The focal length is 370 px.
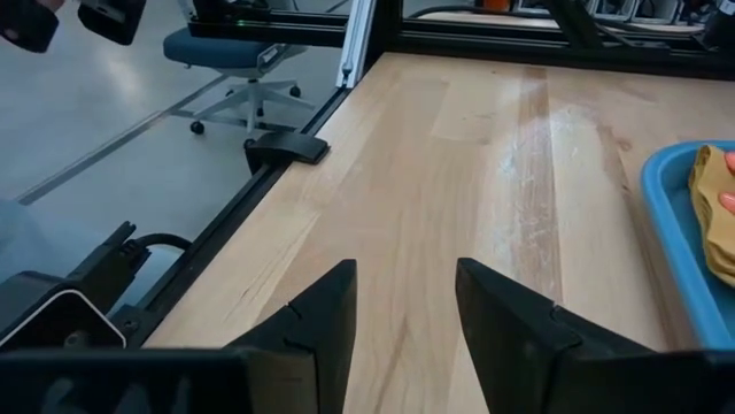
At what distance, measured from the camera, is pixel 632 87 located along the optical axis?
35.2cm

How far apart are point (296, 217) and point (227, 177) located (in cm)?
153.1

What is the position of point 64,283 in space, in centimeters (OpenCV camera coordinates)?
(-11.2, 2.7, 13.5)

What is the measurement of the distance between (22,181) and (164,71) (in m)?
1.239

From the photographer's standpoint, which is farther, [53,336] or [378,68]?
[378,68]

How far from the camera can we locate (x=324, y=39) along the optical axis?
45.9 cm

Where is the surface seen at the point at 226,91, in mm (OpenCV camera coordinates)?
(-891, -739, 2314)

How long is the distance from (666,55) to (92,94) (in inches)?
114.72

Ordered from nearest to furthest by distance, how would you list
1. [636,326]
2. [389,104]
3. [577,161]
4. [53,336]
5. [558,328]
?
[558,328], [53,336], [636,326], [577,161], [389,104]

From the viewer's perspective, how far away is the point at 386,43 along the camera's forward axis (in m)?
0.434

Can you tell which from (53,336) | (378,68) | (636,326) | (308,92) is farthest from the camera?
(308,92)

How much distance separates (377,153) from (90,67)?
10.919ft

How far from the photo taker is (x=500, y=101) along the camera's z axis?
0.340m

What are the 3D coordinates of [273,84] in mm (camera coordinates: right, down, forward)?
(-529, -693, 2055)

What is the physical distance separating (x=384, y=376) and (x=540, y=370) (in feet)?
0.345

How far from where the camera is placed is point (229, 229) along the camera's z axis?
227 mm

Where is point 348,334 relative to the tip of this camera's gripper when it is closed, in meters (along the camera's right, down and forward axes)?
(-0.016, 0.011, -0.021)

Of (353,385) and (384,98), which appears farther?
(384,98)

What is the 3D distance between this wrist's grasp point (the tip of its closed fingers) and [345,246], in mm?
106

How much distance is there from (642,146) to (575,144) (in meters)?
0.049

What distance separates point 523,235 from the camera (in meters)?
0.215

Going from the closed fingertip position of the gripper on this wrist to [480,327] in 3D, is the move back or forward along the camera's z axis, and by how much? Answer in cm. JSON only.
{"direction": "back", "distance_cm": 2.2}

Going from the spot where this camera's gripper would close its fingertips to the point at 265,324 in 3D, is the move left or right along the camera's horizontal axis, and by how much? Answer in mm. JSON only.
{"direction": "left", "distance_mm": 29}

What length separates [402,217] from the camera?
22.9cm

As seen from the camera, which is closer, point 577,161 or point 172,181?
point 577,161

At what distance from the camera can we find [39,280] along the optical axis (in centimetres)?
13.5

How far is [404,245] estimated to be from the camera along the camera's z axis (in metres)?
0.212
